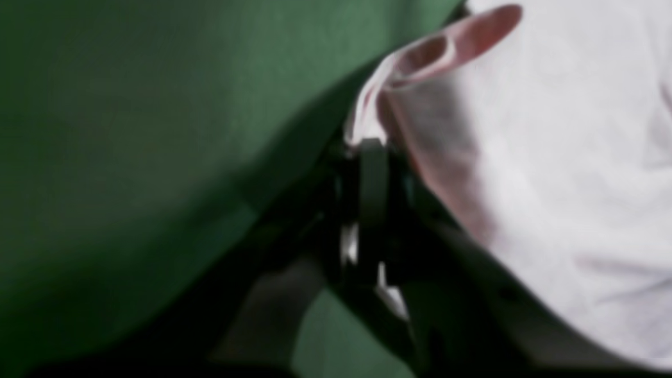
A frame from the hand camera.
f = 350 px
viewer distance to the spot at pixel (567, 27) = 6.6 in
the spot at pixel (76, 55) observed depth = 4.1 in
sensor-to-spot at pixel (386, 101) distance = 5.2 in
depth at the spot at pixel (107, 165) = 4.4 in
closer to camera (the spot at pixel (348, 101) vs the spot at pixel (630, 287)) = the spot at pixel (348, 101)
